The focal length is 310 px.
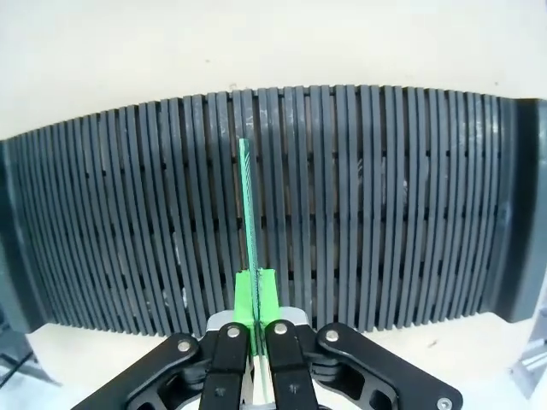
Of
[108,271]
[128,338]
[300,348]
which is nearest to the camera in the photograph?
[300,348]

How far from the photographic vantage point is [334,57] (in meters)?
0.19

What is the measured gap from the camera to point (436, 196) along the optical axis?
196 mm

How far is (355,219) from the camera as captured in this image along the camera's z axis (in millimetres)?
200

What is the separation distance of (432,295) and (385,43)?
0.632ft

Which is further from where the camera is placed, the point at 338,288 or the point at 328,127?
the point at 338,288

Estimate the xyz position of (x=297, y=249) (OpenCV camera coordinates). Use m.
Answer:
(0.016, 0.026, 0.207)

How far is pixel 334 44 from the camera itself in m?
0.19

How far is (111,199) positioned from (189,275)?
0.08 m

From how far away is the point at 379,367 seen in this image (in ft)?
0.27

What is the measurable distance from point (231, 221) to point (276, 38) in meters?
0.13

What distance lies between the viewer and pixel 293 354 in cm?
9.0

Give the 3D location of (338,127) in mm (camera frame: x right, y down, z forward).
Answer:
(40, -52, 186)

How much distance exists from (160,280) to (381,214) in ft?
0.55

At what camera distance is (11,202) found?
197 mm

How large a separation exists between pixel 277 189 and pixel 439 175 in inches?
4.42

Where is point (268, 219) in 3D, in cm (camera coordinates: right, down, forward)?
(-0.4, 0.5, 20.2)

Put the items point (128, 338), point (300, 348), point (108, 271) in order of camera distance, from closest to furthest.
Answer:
point (300, 348), point (108, 271), point (128, 338)

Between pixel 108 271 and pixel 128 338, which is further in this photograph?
pixel 128 338

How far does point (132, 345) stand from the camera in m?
0.24

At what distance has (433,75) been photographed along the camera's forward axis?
194mm

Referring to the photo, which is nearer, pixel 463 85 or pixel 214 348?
pixel 214 348

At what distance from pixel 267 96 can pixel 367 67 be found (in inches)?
3.04
